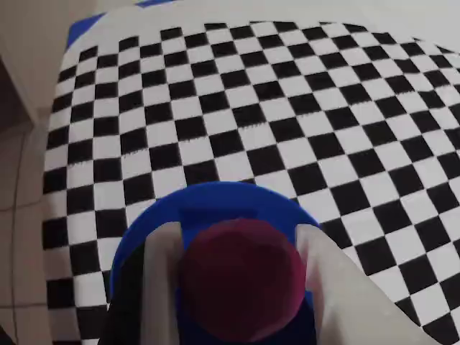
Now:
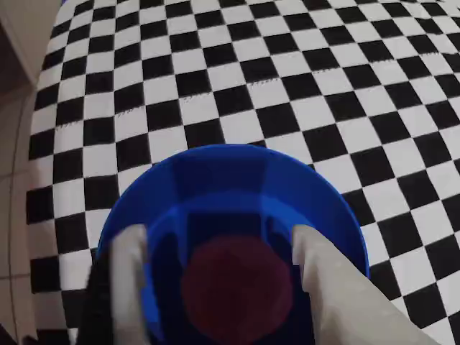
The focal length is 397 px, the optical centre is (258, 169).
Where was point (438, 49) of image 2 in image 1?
[414, 88]
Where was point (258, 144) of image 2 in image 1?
[248, 181]
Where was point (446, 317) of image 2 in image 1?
[421, 326]
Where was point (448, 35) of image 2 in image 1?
[424, 73]
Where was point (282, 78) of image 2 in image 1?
[269, 123]
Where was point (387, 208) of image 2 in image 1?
[363, 233]
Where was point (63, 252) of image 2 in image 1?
[77, 274]
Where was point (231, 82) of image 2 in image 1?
[224, 127]
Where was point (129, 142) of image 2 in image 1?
[134, 180]
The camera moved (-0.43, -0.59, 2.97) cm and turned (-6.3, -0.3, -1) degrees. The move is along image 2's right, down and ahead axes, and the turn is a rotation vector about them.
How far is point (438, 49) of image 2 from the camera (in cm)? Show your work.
In image 1: (414, 88)
Lens distortion: too large to triangulate
Depth ≈ 25.0 cm
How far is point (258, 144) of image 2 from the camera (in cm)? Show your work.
In image 1: (248, 181)
Lens distortion: small
With the camera's turn undone = (248, 181) rotated by (6.3, 0.3, 1) degrees = (250, 137)
Parallax in x = 250 - 258 = -8 px, too small to triangulate
Depth ≈ 21.3 cm
